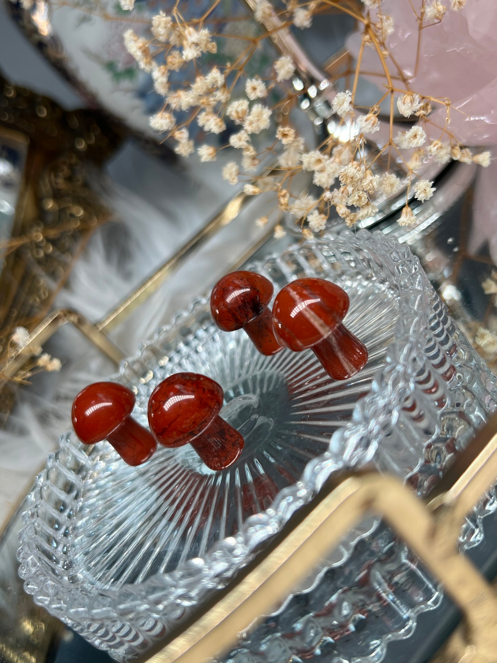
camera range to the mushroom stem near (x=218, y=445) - 0.158 metres
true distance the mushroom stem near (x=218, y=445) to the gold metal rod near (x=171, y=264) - 0.094 metres
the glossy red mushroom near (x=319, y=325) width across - 0.013 metres
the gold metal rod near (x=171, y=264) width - 0.003 metres
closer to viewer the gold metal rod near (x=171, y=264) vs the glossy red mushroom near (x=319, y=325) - the glossy red mushroom
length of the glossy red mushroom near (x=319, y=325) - 0.019 metres
